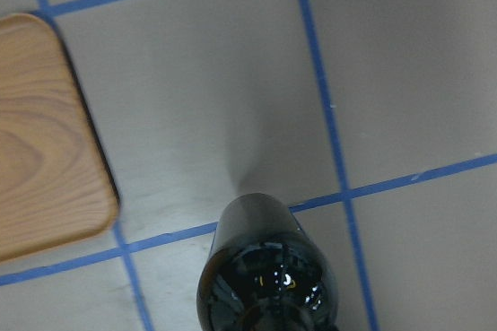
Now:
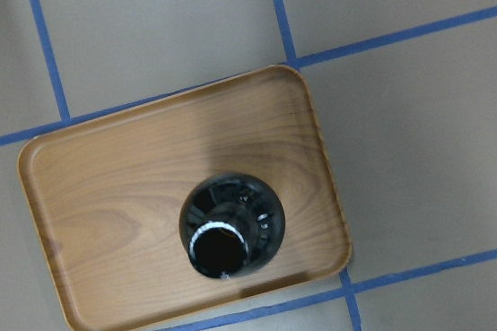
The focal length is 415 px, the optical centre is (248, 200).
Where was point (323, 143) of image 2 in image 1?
[80, 99]
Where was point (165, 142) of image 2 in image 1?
out of view
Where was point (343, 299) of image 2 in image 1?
[119, 259]
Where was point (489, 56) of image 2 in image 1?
[255, 3]
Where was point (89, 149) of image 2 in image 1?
out of view
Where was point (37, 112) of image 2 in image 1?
out of view
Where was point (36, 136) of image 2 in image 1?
out of view
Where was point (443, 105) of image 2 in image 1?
[209, 57]
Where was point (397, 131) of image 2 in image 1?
[162, 86]
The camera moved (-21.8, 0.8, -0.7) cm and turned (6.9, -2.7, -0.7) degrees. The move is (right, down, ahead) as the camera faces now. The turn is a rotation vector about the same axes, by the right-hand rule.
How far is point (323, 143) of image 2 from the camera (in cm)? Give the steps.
Match in image 1: (80, 99)
Lens distortion: small
With the camera's turn undone = (80, 99) rotated by (-6.9, 2.7, 0.7) degrees = (107, 150)
Parallax in x = 107 - 323 = -216 px
Pixels from centre = 107 - 248 = -141 px
Depth = (focal length · move right - pixels from centre · move ahead) / parallax = (415 · (-21.8) - (-141) · (-0.7)) / (-216) = (-9047 - 98.7) / (-216) = -9145.7 / (-216) = 42.3 cm
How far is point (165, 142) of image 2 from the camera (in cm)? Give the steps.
Match in image 1: out of view, so can't triangulate
Depth ≈ 43.3 cm
